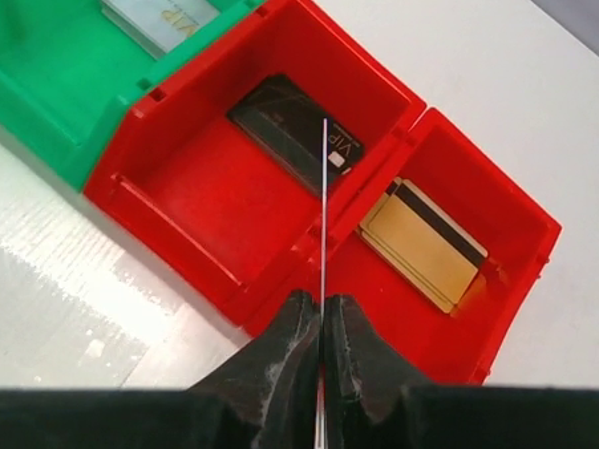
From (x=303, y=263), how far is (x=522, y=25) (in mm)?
380

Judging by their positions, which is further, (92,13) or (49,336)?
(92,13)

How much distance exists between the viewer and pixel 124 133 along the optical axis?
0.926 ft

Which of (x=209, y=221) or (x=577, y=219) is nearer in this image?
(x=209, y=221)

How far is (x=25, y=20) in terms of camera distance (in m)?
0.34

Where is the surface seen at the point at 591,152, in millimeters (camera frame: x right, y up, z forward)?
(274, 68, 472)

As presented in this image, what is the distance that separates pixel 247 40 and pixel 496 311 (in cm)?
22.2

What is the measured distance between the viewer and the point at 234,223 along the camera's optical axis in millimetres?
351

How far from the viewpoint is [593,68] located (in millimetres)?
510

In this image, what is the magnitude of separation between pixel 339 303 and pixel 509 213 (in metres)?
0.26

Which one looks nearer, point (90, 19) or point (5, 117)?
point (5, 117)

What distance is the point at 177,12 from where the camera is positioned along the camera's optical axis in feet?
1.23

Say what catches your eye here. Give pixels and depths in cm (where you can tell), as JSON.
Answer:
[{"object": "black card", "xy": [298, 133], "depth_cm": 37.6}, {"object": "gold-tan card", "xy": [424, 245], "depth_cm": 37.0}, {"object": "silver card", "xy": [156, 7], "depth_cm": 37.1}, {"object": "thin credit card", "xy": [324, 205]}]

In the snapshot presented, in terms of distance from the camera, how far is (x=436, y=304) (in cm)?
36.3

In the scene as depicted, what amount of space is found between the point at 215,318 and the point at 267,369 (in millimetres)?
254

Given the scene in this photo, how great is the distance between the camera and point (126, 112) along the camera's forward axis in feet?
0.91

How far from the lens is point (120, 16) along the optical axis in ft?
1.20

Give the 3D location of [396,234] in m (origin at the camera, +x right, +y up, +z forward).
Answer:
(0.069, -0.007, 0.367)
